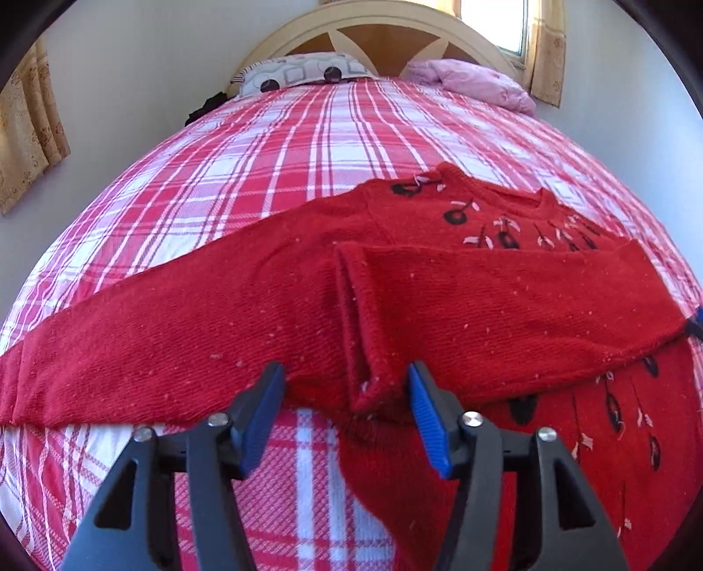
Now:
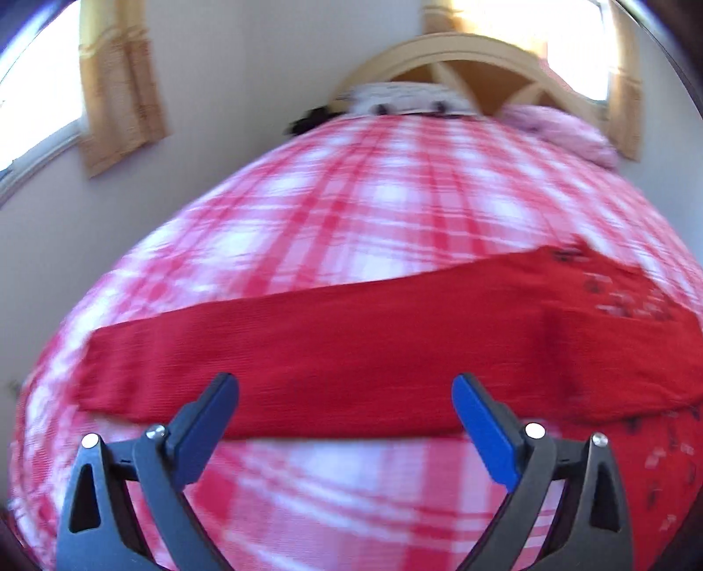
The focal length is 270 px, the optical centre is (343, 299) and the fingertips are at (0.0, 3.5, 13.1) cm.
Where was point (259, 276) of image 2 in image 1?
[84, 283]
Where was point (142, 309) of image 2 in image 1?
[21, 333]
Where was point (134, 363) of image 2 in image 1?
[15, 379]
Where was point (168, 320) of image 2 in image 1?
[29, 339]
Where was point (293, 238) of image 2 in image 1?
[121, 237]
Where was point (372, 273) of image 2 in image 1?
[173, 255]
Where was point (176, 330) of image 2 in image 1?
[33, 346]
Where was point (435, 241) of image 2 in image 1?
[249, 204]
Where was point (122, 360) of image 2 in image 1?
[9, 379]
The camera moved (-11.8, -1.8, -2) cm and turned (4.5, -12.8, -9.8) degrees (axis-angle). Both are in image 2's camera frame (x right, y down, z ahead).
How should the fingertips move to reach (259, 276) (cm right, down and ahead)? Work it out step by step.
In image 1: (84, 283)
Lens distortion: too large to triangulate
Estimated depth ~ 24.3 cm
Right of the camera ~ -7.9 cm
Down from the camera ~ -2.2 cm
Offset = (right, down, depth) - fingertips = (-7.9, -2.2, 24.3) - (0.0, 3.5, 13.1) = (-7.9, -5.7, 11.2) cm
Between the fingers? no
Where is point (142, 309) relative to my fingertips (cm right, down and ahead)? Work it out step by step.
In image 1: (21, 333)
Lens distortion: too large to triangulate
Estimated depth ~ 22.0 cm
Right of the camera ~ -20.7 cm
Down from the camera ~ 1.0 cm
Offset = (right, down, depth) - fingertips = (-20.7, 1.0, 22.0) - (0.0, 3.5, 13.1) = (-20.7, -2.5, 8.9) cm
Between the fingers? no
